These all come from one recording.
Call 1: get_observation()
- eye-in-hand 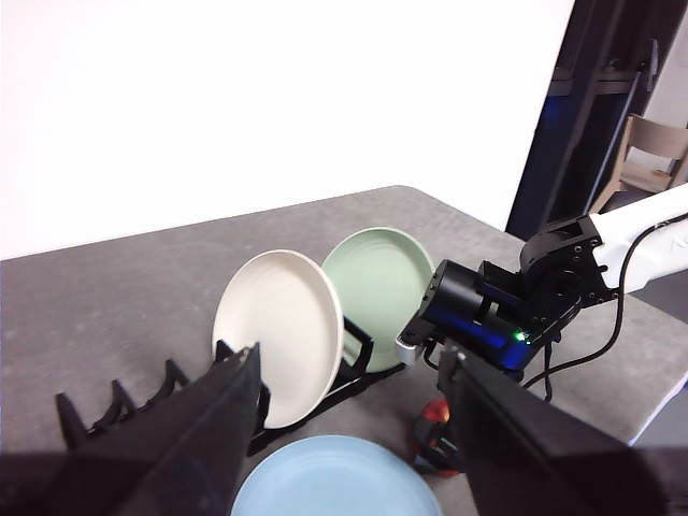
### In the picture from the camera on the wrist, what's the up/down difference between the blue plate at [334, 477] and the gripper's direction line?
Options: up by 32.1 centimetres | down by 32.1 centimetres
down by 32.1 centimetres

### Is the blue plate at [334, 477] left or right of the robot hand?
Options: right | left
left

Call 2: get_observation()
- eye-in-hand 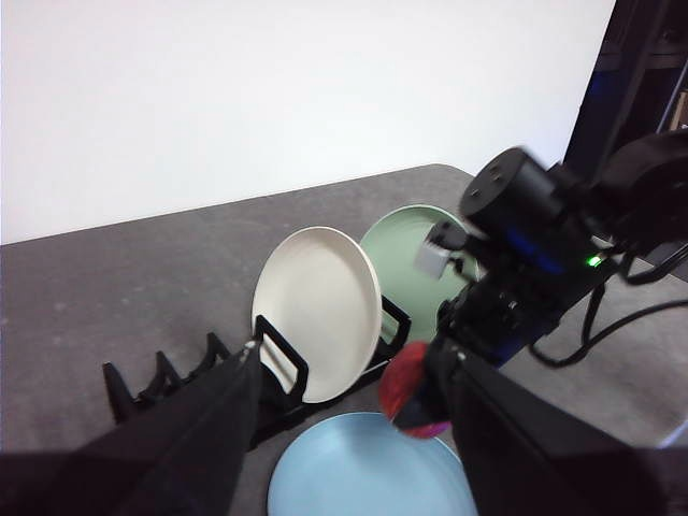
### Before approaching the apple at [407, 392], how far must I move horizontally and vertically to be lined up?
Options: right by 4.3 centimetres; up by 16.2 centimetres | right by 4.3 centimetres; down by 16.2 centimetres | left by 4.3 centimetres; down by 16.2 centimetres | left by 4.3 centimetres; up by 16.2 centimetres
right by 4.3 centimetres; down by 16.2 centimetres

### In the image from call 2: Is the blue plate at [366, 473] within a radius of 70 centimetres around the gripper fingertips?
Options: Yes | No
Yes

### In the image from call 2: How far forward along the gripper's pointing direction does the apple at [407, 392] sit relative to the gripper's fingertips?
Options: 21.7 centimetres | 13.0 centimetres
21.7 centimetres

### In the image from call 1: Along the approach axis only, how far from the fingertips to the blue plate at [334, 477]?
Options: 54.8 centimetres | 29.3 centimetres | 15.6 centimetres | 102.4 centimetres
29.3 centimetres

